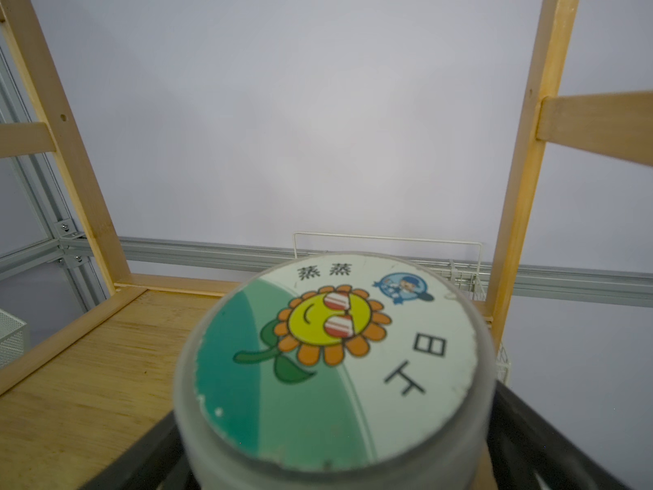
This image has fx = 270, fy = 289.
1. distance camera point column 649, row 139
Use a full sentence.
Seen from the camera, point column 649, row 139 lies at a depth of 7.4 centimetres.
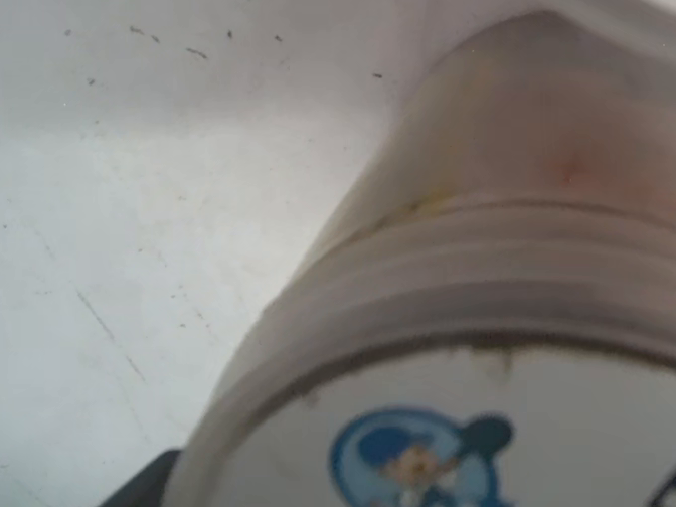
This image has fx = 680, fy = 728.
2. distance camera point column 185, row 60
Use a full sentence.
Seen from the camera, point column 185, row 60 lies at a depth of 15.7 centimetres.
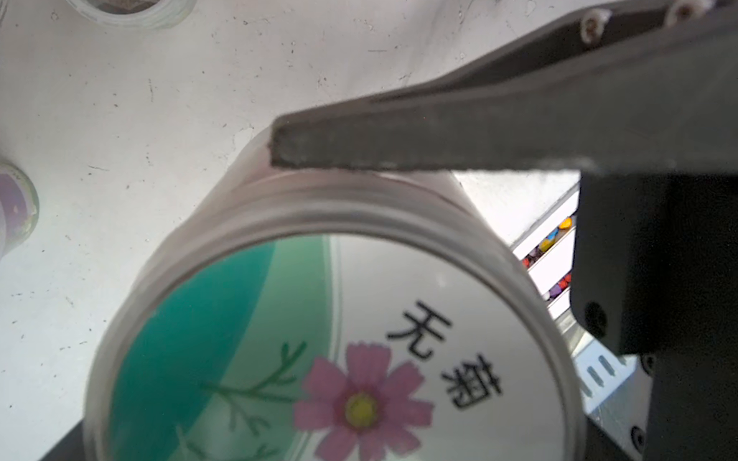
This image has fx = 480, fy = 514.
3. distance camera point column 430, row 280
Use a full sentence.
Seen from the camera, point column 430, row 280 lies at a depth of 7.3 centimetres.
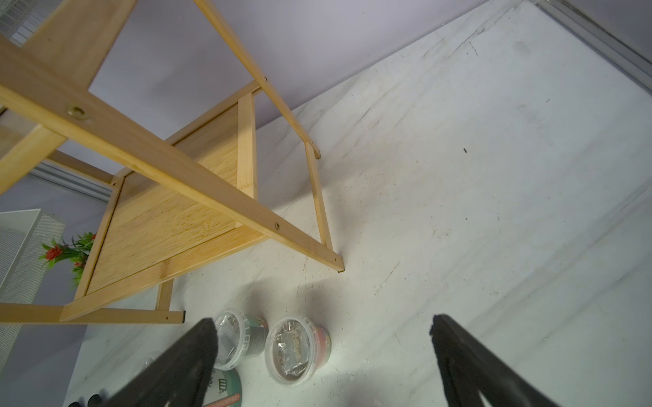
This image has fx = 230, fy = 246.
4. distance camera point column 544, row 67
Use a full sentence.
Seen from the camera, point column 544, row 67 lies at a depth of 33.3 centimetres.
